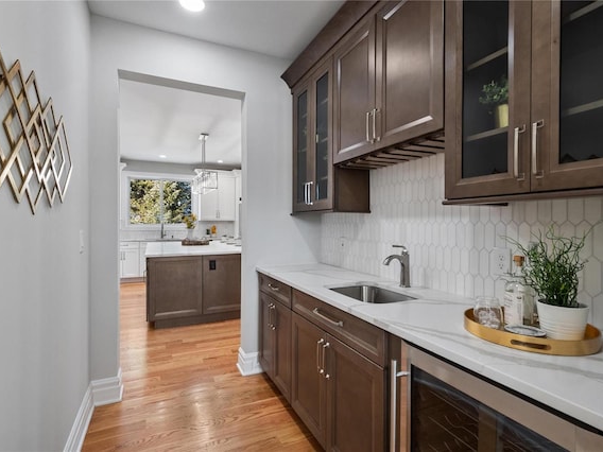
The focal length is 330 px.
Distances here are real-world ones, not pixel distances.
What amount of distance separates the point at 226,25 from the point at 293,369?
2.49 metres

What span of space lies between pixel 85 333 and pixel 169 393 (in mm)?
755

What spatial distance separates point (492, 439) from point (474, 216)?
40.2 inches

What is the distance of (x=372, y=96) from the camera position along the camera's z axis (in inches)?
73.0

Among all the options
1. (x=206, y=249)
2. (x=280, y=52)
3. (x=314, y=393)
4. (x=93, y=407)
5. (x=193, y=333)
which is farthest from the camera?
(x=206, y=249)

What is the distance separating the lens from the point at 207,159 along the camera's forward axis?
7457mm

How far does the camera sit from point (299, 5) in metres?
2.24

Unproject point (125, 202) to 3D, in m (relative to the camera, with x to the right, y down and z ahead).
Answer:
(-3.92, -0.53, 7.50)

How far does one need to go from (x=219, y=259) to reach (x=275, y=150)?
2024 mm

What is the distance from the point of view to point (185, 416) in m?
2.21

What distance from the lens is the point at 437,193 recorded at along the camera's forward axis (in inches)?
72.4

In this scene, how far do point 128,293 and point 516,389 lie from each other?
6505 millimetres

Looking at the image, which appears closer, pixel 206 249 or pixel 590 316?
pixel 590 316

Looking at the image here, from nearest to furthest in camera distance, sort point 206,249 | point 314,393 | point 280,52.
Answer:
point 314,393 < point 280,52 < point 206,249

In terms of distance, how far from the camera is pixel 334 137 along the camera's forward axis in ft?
7.39

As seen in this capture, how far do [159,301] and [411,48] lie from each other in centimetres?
382

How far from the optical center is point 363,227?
251cm

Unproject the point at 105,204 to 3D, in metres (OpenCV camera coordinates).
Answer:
(-1.42, -0.16, 2.43)

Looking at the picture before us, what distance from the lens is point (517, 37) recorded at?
106 centimetres

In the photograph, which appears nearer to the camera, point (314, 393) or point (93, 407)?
point (314, 393)

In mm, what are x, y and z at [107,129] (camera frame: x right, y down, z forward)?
(-1399, -695, 2428)

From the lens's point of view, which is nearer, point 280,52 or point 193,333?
point 280,52

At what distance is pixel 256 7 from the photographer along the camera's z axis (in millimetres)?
2266
